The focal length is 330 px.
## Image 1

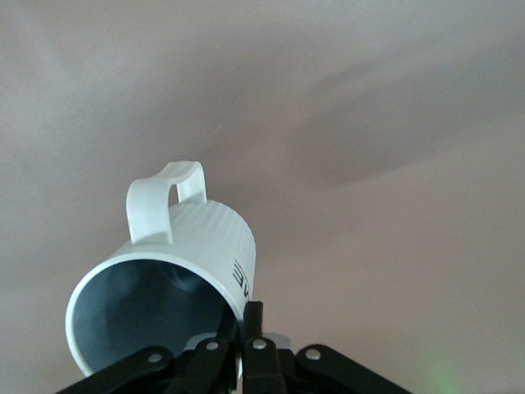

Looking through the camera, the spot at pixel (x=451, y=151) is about 314mm away.
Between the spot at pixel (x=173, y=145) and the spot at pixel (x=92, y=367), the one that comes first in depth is the spot at pixel (x=92, y=367).
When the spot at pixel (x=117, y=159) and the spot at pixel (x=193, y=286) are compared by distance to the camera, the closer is the spot at pixel (x=193, y=286).
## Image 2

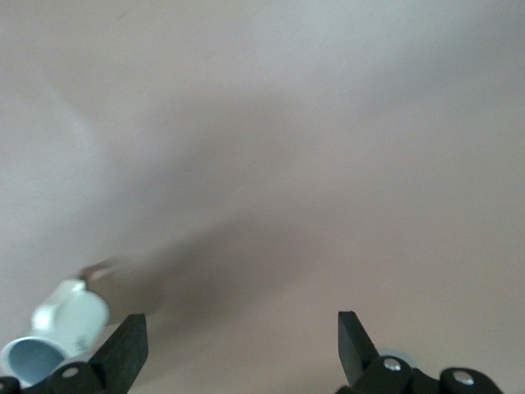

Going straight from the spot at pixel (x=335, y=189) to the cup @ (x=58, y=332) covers 372mm.
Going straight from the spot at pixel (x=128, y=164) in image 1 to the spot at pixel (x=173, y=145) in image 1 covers 59mm.
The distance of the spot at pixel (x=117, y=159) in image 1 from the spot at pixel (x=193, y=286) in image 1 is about 205mm.
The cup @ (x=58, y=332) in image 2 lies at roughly 382mm from the camera.
